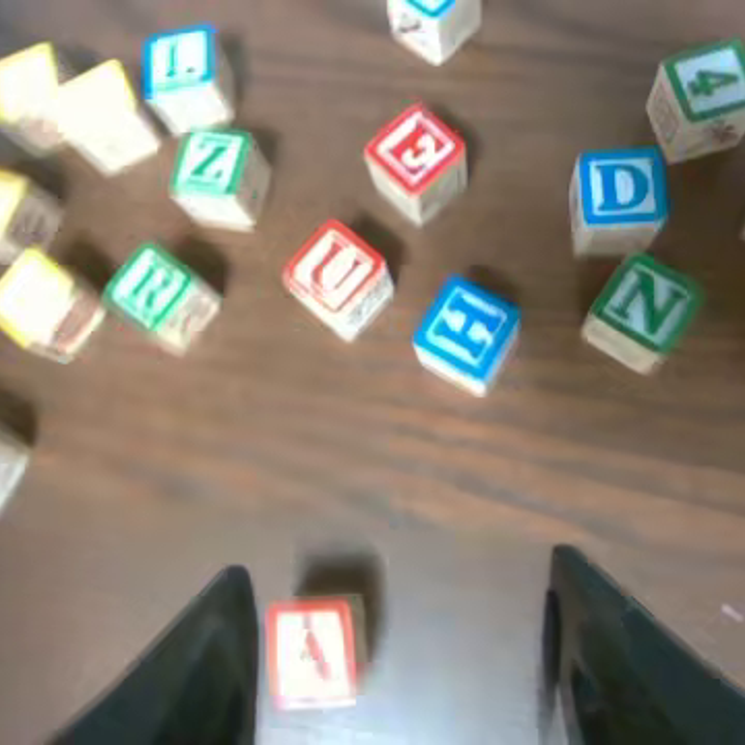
Q1. If this photo were mirrored top-to-bottom, would the blue cube located at x=464, y=338 appear on the left or right of the red-bordered cube located at x=336, y=276?
A1. right

Q2. Making a two-panel strip of the blue cube located at x=464, y=338 and the red-bordered cube located at x=336, y=276 arranged as they are in the photo, which panel goes on the right, the blue cube located at x=464, y=338 or the red-bordered cube located at x=336, y=276?
A2. the blue cube

